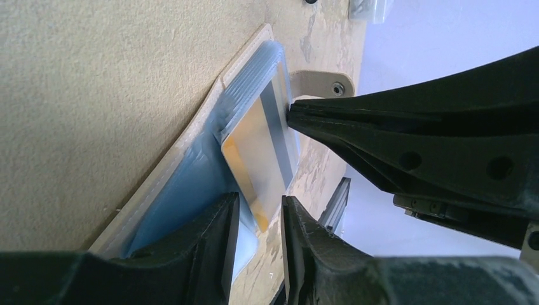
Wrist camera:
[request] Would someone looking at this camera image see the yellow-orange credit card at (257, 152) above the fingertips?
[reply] Yes.
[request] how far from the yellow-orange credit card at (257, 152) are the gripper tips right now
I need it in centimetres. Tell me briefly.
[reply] The yellow-orange credit card at (257, 152) sits 2.5 cm from the gripper's fingertips.
